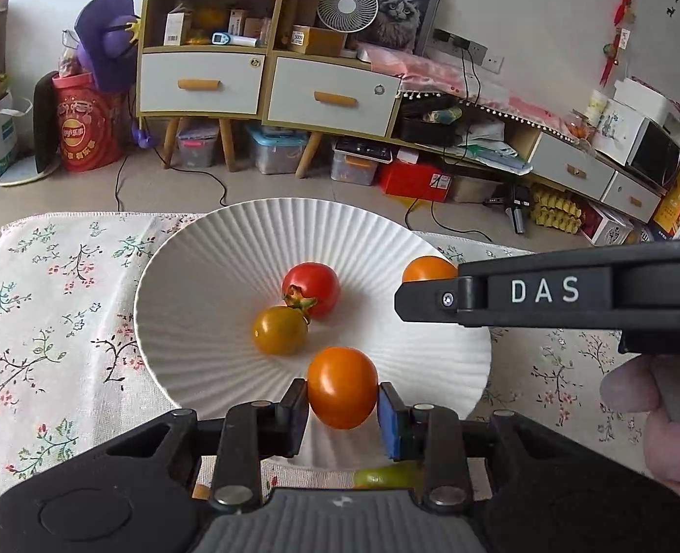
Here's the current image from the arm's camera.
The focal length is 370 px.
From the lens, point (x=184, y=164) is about 41.2 in away.
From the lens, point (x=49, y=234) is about 9.9 in away.
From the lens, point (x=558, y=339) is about 11.3 in away.
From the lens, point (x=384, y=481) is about 5.7 in away.
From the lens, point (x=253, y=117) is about 37.8 in away.
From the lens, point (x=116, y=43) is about 29.5 in away.
